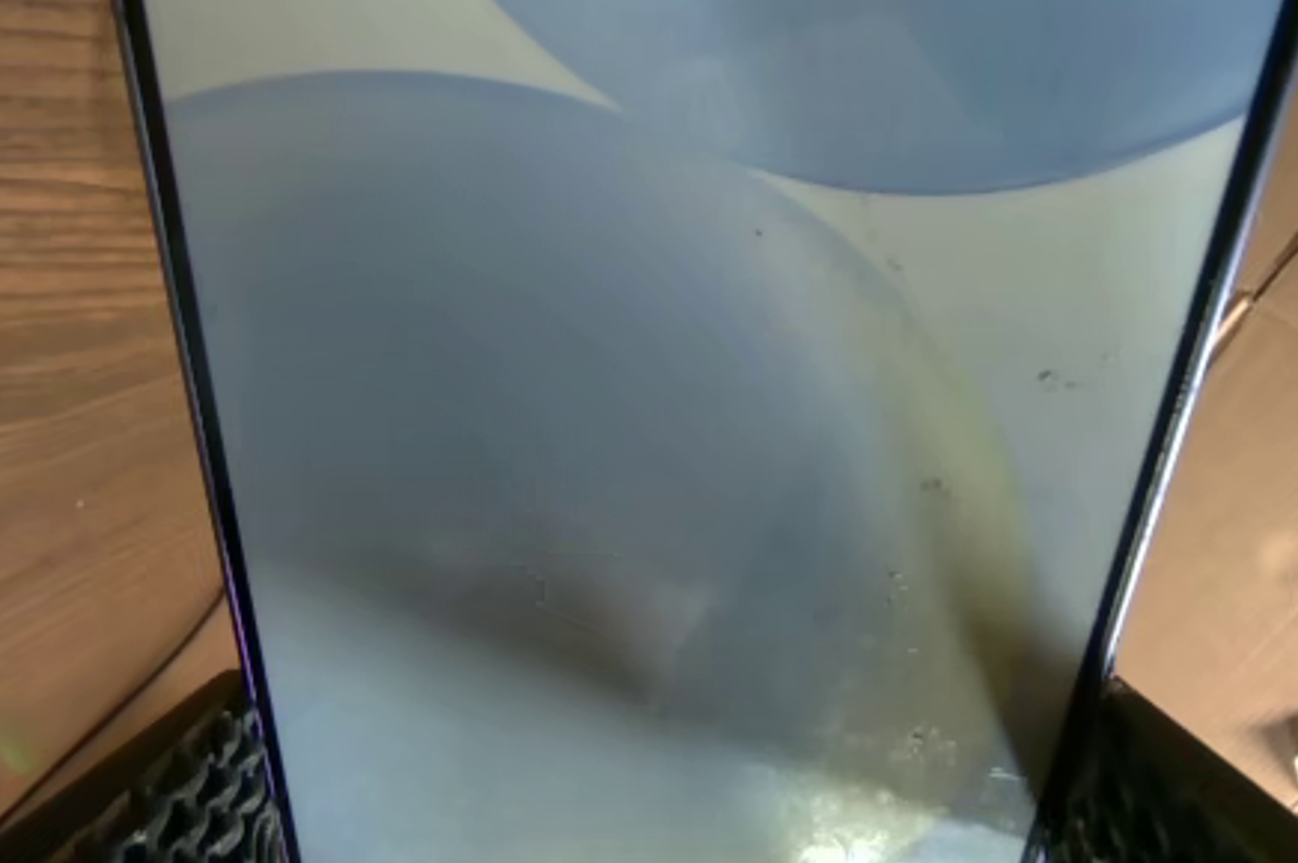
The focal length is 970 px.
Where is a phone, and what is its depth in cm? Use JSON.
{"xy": [704, 159], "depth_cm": 6.4}
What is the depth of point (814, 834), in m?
0.090
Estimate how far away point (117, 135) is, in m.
0.268
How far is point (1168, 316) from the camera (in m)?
0.067
